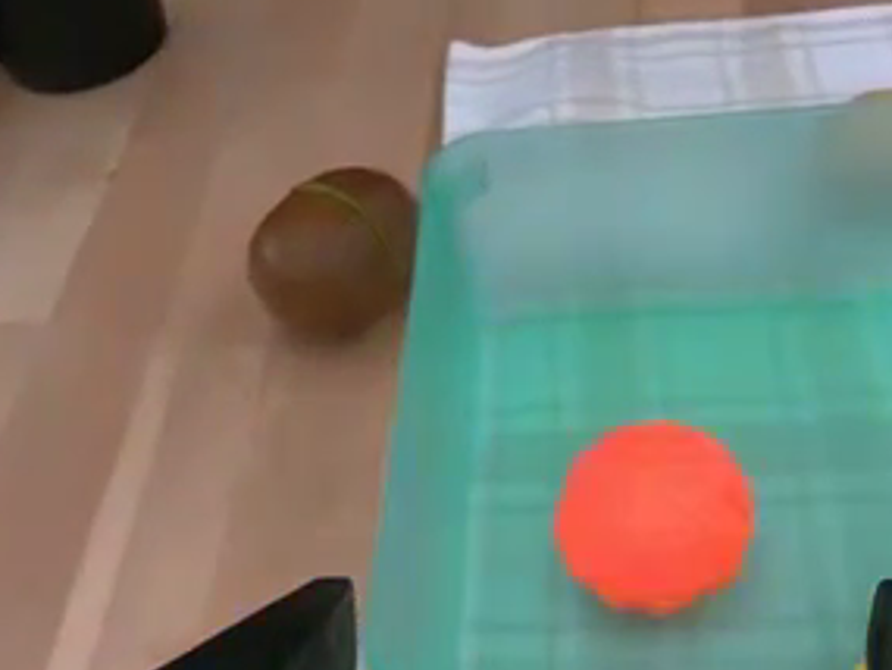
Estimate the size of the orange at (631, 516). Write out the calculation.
True size ≈ 5.1 cm
Opposite edges: (555, 516), (752, 516)
Size in the image = 752 - 555 = 197 px
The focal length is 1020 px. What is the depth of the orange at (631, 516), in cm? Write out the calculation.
Depth = focal length × true size / size in the image = 1020 × 5.1 / 197 = 26.4 cm
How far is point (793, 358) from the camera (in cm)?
32.7
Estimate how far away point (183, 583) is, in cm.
30.4
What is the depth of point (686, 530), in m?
0.254
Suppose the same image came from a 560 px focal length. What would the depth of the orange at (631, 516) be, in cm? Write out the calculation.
Depth = focal length × true size / size in the image = 560 × 5.1 / 197 = 14.5 cm
